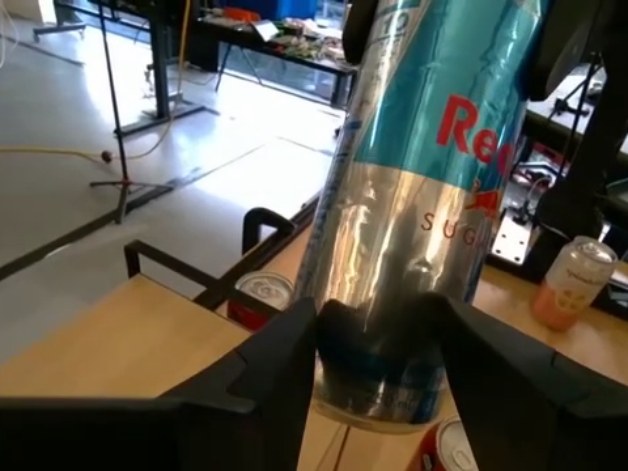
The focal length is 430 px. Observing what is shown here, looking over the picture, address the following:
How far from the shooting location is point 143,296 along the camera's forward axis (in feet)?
1.073

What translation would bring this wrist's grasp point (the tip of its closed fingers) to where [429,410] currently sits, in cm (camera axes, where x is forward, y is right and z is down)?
(0.1, 1.4, 2.6)

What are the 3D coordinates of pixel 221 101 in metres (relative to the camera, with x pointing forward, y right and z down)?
(3.477, -0.740, -1.084)

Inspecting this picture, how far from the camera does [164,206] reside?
2.207 metres

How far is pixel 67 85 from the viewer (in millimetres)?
3256

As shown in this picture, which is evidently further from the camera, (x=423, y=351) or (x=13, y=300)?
(x=13, y=300)

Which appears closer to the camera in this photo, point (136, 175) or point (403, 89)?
point (403, 89)

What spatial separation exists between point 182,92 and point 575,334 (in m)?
3.491

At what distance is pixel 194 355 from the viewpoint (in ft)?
0.946

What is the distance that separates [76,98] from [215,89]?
1059 mm

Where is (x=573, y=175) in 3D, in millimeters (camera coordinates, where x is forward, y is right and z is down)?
(542, 347, -80)

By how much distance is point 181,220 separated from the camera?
6.961 feet

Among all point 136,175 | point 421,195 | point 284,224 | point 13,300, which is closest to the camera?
point 421,195

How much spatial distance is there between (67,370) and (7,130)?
2.967 meters

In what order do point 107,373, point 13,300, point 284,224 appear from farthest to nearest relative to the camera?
point 13,300
point 284,224
point 107,373

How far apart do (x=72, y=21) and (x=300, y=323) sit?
512.9 centimetres

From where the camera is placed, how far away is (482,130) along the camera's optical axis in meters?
0.108

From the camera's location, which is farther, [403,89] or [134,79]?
[134,79]

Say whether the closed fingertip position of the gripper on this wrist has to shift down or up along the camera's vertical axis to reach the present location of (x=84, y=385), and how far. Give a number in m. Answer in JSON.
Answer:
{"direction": "down", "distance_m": 0.070}

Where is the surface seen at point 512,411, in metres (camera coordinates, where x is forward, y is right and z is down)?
(0.068, 0.033, 0.029)

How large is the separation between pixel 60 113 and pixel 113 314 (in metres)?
3.120

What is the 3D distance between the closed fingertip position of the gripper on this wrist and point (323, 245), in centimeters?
2.3

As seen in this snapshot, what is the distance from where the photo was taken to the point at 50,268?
1.743 meters

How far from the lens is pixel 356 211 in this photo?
0.363 feet

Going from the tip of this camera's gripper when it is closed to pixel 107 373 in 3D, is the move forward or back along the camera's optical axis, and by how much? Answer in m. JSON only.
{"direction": "forward", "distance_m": 0.161}

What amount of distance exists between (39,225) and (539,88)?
2.244 metres

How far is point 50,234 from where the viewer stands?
191.3 cm
